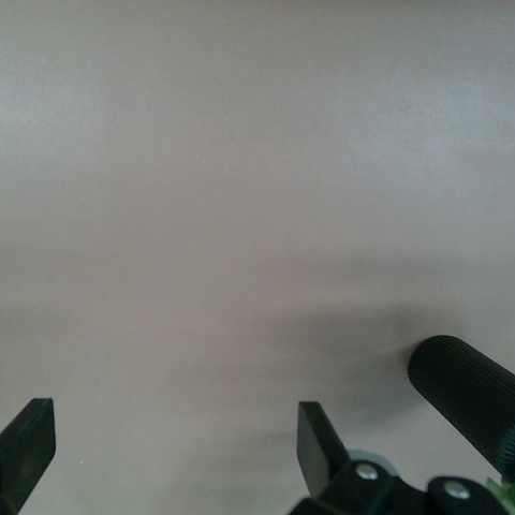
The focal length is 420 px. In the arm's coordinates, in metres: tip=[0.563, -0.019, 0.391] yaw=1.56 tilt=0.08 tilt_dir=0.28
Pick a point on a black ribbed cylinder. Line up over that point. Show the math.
Black ribbed cylinder: at (497, 410)
Going straight down, the gripper lands at: (189, 249)
Error right in the image ~ 0.319 m
Error up in the image ~ -0.152 m
Image right, in the arm's axes = (cos(yaw), sin(yaw)) = (cos(1.56), sin(1.56)) = (0.011, 1.000)
Image up, in the arm's axes = (-sin(yaw), cos(yaw)) = (-1.000, 0.011)
Move = error right * image right + error up * image up = 0.319 * (0.011, 1.000) + (-0.152) * (-1.000, 0.011) = (0.156, 0.317) m
Goal = tip + move = (0.563, -0.019) + (0.156, 0.317) = (0.719, 0.298) m
Distance to move = sqrt(0.156**2 + 0.317**2) = 0.353 m
Lined up to begin with (within 0.02 m)? 0.353 >= 0.02, so no
